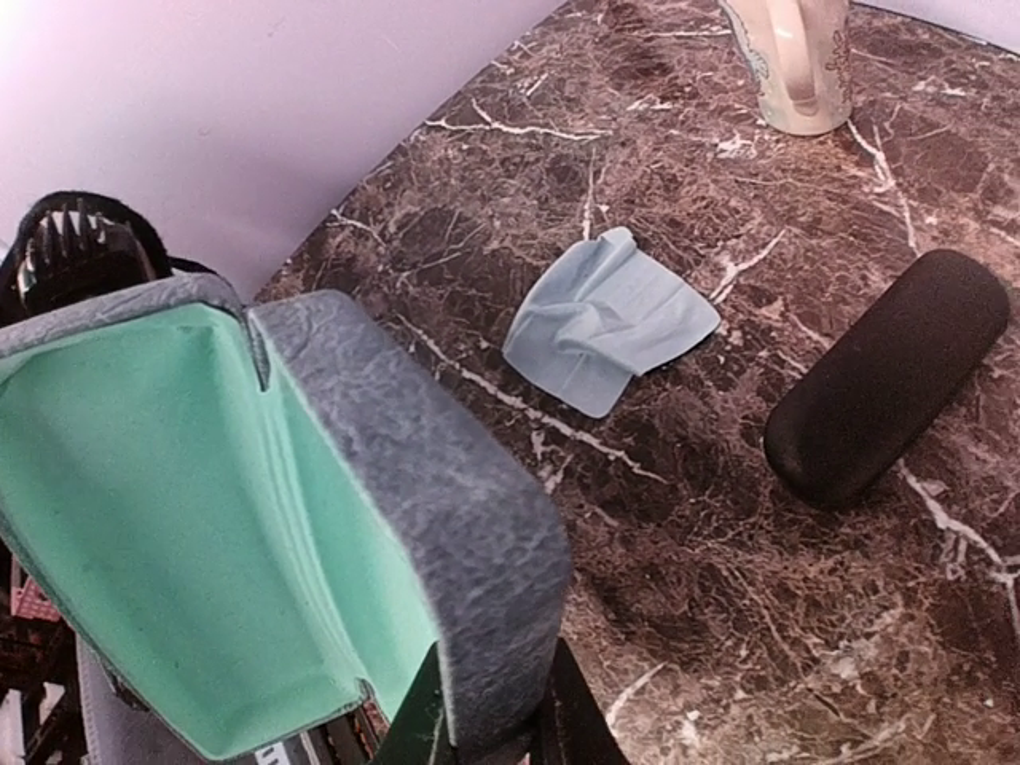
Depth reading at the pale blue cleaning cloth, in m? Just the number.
0.343
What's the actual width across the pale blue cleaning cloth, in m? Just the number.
0.114
